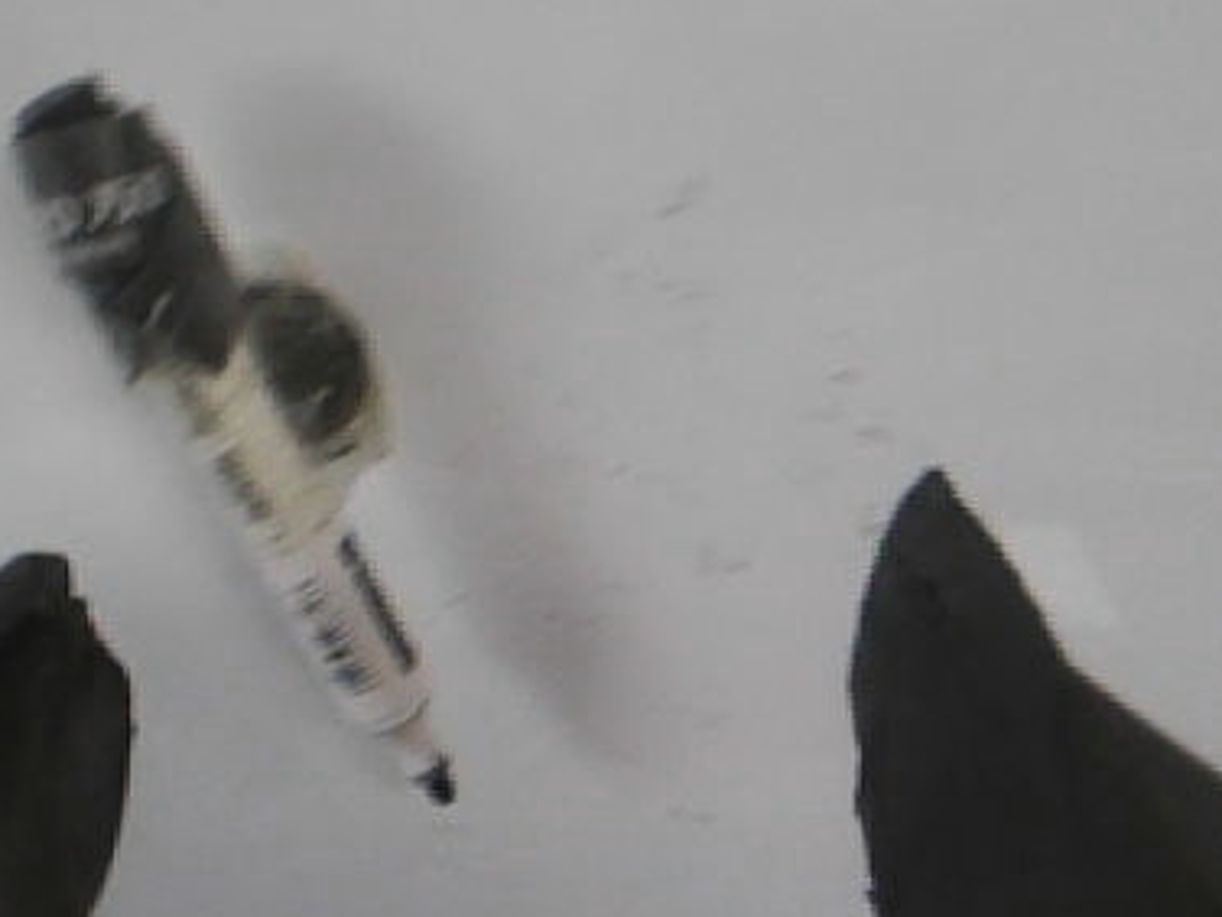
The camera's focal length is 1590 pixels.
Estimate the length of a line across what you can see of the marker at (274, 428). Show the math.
Physical span ≈ 3.2 cm
Edges: (213, 469), (373, 364)
Span in the image = √((373 − 213)² + (469 − 364)²) = 191 px
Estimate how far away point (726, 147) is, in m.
0.240
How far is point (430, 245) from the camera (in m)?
0.253
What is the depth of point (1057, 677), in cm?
9.0
